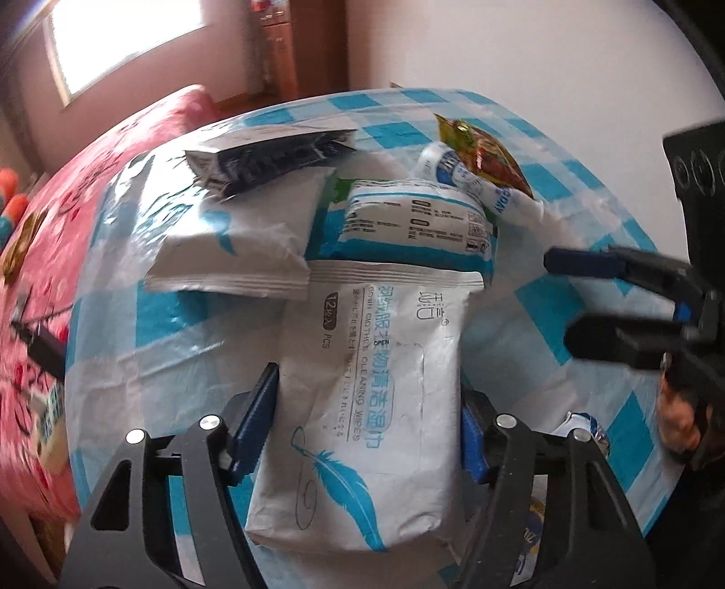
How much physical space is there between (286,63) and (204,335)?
174.1cm

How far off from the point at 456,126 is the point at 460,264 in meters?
0.128

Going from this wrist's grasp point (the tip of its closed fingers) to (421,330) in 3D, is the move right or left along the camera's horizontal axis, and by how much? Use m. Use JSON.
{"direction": "right", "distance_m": 0.025}

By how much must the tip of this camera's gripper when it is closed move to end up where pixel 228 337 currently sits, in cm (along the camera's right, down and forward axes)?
(-6.9, -1.2, 0.5)

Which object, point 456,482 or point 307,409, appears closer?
point 456,482

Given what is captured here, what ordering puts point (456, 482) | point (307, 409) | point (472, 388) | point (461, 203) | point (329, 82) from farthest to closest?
point (329, 82) > point (461, 203) > point (472, 388) > point (307, 409) > point (456, 482)

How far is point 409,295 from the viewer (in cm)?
11.9

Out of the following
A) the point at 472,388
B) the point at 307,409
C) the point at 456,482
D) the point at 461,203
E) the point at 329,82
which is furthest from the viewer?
the point at 329,82

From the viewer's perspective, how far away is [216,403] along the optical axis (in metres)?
0.117

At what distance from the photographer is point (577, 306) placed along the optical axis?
5.76 inches

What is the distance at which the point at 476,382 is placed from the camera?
4.90 inches

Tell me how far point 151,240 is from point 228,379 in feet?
0.468

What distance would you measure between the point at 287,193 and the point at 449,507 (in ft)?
0.551

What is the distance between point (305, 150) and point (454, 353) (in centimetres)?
17.1

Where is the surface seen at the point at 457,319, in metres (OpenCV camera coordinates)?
(0.040, 0.009, 0.106)

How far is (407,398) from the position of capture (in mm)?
93

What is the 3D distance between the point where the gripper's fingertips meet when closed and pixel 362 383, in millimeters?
30

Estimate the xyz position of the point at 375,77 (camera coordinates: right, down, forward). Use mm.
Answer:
(83, -1032, 1017)

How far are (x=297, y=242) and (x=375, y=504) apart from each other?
11.1 cm

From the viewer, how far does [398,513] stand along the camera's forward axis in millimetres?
69

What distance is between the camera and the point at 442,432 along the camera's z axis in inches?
3.25

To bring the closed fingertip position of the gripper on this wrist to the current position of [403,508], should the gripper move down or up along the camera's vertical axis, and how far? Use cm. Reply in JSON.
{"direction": "down", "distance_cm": 3.4}

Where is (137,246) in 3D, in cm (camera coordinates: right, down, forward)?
(-18.0, -4.1, 17.2)

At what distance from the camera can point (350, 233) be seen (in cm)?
14.4

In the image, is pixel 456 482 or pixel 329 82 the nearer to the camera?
pixel 456 482

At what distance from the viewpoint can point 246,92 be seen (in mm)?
1795

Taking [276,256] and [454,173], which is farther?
[454,173]
